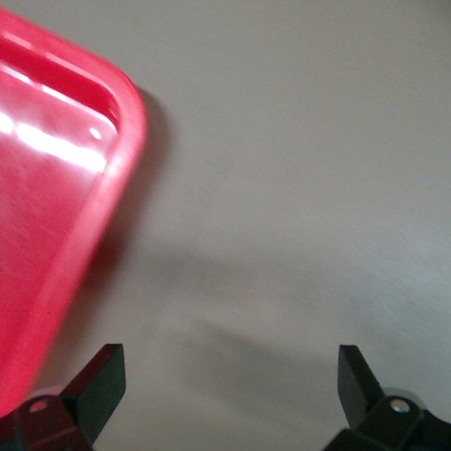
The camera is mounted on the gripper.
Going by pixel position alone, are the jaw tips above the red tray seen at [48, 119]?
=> No.
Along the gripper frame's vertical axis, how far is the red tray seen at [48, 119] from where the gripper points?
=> Move the gripper 12.4 cm up.
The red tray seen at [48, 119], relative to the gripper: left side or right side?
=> Pretty sure it's left.
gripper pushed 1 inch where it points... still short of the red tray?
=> Yes
